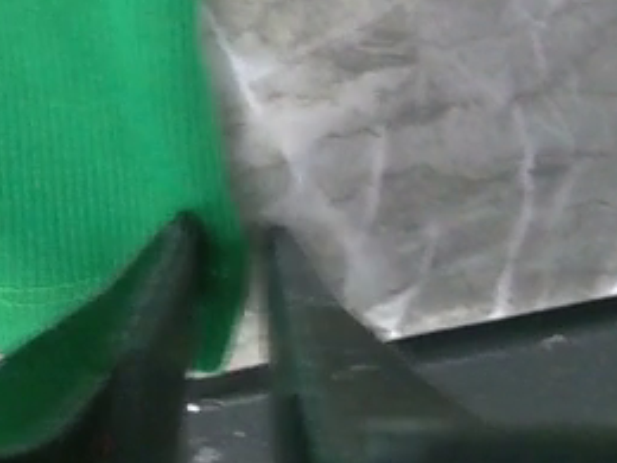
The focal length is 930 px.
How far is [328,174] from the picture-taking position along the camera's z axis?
0.484ft

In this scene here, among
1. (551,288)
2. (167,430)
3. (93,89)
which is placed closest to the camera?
(167,430)

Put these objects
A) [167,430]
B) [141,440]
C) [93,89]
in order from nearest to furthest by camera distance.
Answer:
[141,440] → [167,430] → [93,89]

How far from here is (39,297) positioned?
15.5 cm

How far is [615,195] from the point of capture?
0.151 metres

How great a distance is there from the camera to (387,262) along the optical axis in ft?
0.516

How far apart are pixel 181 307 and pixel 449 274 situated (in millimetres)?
55

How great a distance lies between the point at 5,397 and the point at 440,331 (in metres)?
0.099

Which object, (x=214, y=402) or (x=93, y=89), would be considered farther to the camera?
(x=214, y=402)

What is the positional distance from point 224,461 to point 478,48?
0.091 meters

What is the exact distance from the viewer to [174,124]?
0.139 meters

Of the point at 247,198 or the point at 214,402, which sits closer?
the point at 247,198

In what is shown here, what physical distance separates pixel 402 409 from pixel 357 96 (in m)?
0.070

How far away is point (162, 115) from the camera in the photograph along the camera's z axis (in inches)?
5.41

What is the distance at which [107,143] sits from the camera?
142 millimetres

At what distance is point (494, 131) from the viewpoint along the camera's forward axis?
5.66 inches

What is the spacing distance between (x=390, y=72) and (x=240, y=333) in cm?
5.5

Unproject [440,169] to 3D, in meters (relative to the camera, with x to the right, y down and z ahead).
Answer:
(0.021, -0.010, 0.147)

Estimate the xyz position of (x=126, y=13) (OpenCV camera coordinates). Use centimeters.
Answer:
(-2.6, -3.1, 12.9)

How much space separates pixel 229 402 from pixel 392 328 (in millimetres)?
33

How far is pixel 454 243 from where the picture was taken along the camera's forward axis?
15.5cm

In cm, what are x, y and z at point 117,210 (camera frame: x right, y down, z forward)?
(-3.1, -0.4, 14.8)

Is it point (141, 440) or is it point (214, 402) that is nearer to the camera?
point (141, 440)
